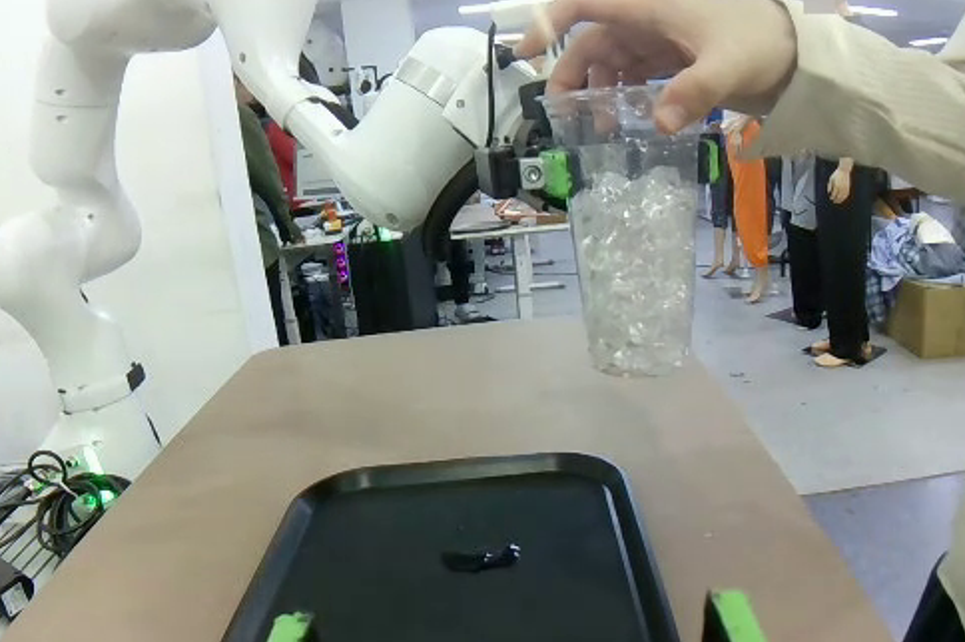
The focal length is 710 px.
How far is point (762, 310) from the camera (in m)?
3.850
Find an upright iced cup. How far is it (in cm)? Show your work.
Pixel: (633, 274)
Edge pixels: (575, 239), (695, 221)
Apparent size = sqrt((695 - 575)^2 + (239 - 221)^2) = 121 px
Physical size ≈ 6.4 cm
Depth = focal length * physical size / apparent size = 710 * 6.4 / 121 = 37.6 cm
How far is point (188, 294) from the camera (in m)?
1.823
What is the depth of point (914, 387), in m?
2.663
